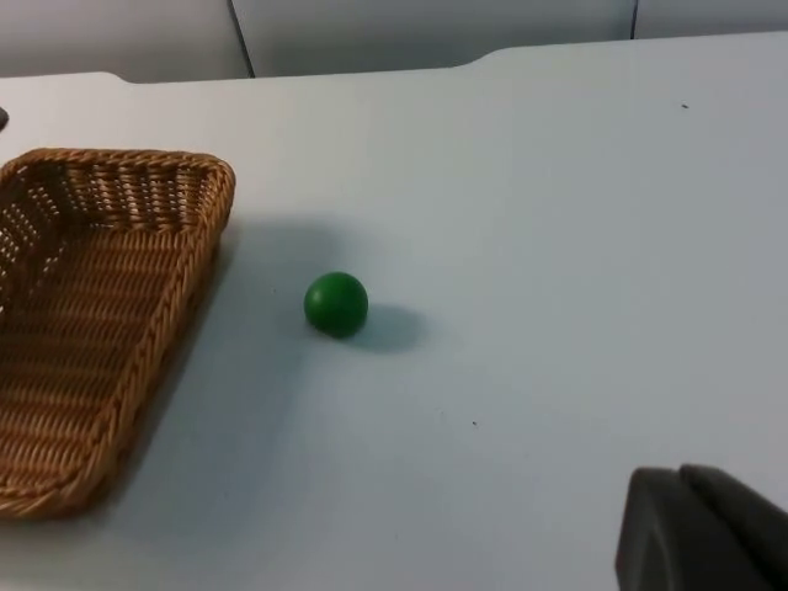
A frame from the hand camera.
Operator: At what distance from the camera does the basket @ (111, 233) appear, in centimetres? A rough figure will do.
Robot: 62 centimetres.
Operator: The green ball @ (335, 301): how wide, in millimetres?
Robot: 43 millimetres.
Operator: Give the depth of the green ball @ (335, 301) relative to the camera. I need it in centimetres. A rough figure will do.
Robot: 50 centimetres.
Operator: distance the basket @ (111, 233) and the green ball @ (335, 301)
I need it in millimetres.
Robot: 233 millimetres.
